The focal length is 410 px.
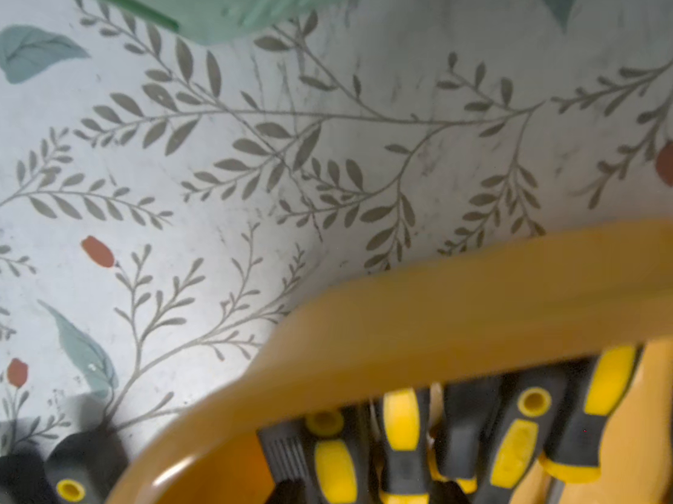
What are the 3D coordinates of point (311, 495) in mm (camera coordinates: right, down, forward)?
(-6, 62, 109)

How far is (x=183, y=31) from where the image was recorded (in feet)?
0.300

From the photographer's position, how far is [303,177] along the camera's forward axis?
0.111 meters

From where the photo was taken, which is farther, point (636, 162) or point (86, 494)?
point (86, 494)

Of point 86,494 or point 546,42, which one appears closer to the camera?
point 546,42

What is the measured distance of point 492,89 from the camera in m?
0.100

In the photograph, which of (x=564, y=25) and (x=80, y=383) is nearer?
(x=564, y=25)

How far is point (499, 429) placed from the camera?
0.104 metres

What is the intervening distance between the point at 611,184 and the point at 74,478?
0.172 m

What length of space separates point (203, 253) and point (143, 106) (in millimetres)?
38

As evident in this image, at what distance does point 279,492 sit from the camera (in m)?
0.086

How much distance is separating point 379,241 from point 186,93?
6.1 cm

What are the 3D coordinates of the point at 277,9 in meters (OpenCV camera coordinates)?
(-0.012, -0.049, 0.093)

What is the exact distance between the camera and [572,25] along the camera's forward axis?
0.308ft

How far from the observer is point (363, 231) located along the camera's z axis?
113mm

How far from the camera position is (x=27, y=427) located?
0.143 m

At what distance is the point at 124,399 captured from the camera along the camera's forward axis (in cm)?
13.6

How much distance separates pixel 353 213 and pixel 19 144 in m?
0.090

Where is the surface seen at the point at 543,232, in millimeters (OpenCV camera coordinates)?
(57, -5, 107)

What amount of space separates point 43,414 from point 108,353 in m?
0.034

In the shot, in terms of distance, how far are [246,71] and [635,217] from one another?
10.8cm
